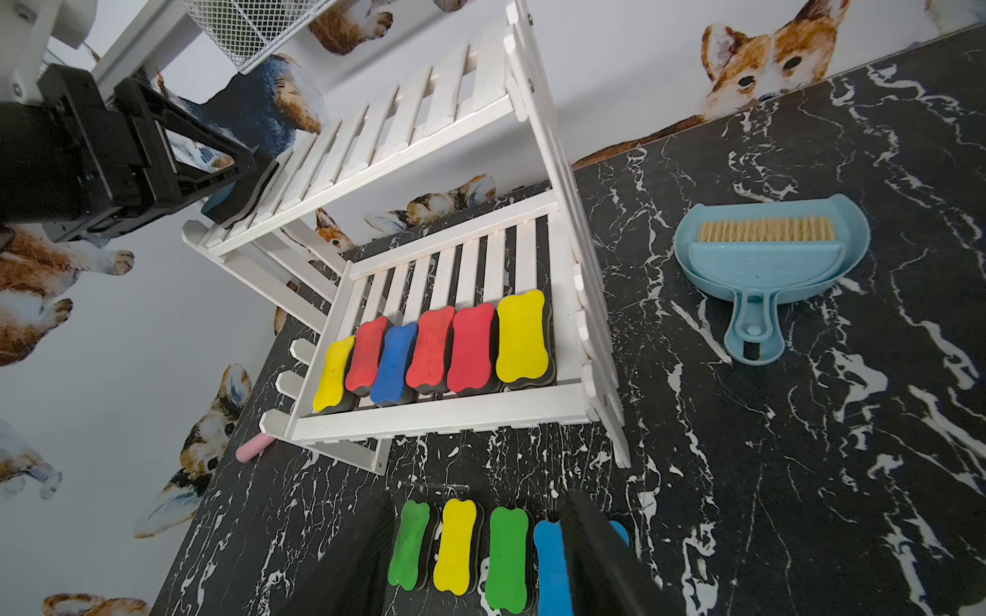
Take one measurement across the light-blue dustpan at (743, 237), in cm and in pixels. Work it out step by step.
True size ≈ 14.3 cm
Edge pixels: (705, 206), (812, 295)
Apparent size = √((812 − 705)² + (295 − 206)²) = 139 px
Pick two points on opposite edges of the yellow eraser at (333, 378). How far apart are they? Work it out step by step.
True size ≈ 6.7 cm
Edge pixels: (325, 408), (345, 337)
Apparent size = √((345 − 325)² + (408 − 337)²) = 74 px
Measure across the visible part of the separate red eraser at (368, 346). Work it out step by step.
True size ≈ 7.1 cm
Edge pixels: (355, 393), (377, 317)
Apparent size = √((377 − 355)² + (393 − 317)²) = 79 px
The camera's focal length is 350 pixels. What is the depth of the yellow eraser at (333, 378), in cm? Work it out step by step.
Distance = focal length × true size ÷ apparent size = 350 × 6.7 ÷ 74 = 31.7 cm
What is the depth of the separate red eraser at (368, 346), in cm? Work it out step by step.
Distance = focal length × true size ÷ apparent size = 350 × 7.1 ÷ 79 = 31.5 cm
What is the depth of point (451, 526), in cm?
34.1
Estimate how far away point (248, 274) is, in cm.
32.8
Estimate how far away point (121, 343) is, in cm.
57.2
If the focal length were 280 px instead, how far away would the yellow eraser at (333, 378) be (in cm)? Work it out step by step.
Distance = focal length × true size ÷ apparent size = 280 × 6.7 ÷ 74 = 25.4 cm
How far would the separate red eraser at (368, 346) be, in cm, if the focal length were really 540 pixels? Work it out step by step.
Distance = focal length × true size ÷ apparent size = 540 × 7.1 ÷ 79 = 48.5 cm
